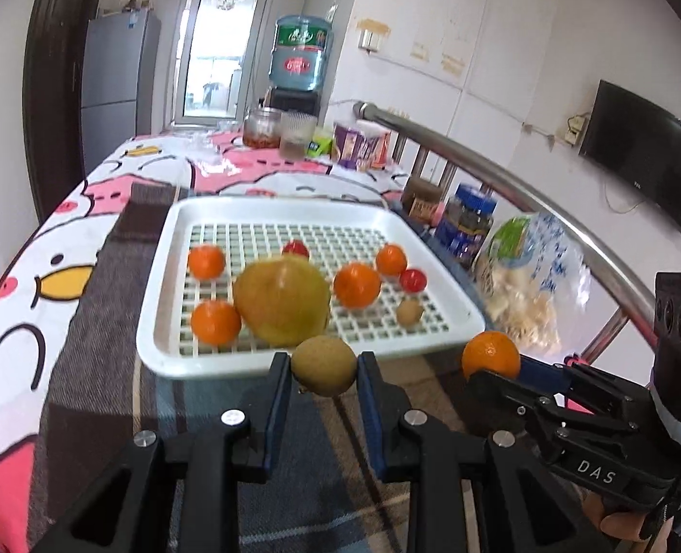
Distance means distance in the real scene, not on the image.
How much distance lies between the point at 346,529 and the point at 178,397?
0.488ft

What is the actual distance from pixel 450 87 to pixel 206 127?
2354 mm

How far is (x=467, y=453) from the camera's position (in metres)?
0.067

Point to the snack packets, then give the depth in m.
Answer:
(360, 145), 0.660 m

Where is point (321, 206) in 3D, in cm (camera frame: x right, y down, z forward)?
(-2.5, -9.7, 40.5)

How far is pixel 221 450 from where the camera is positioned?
61mm

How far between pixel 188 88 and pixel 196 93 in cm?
10.8

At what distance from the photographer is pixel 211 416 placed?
17.8cm

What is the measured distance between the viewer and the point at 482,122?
135.4 cm

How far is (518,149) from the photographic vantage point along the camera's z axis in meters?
1.484

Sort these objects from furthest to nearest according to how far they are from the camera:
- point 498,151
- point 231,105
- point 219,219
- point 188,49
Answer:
point 231,105
point 188,49
point 498,151
point 219,219

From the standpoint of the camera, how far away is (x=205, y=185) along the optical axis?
46.7 cm

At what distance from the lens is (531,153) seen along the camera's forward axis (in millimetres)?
1396

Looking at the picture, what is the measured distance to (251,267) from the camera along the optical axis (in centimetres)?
21.1

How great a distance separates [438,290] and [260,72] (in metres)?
2.834

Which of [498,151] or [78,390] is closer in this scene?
[78,390]

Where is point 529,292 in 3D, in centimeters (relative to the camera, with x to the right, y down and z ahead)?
(23.2, 1.7, 31.0)

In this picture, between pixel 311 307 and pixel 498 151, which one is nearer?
pixel 311 307
